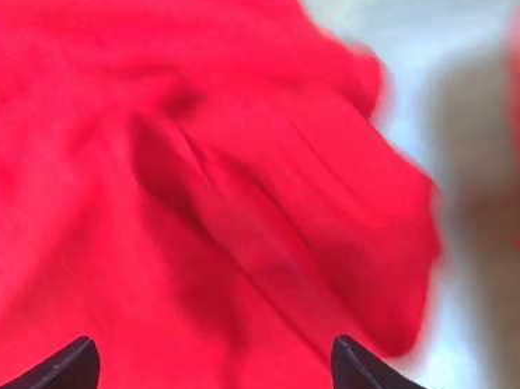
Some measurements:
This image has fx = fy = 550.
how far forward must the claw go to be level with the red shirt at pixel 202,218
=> 77mm
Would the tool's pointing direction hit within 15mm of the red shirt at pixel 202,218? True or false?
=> False
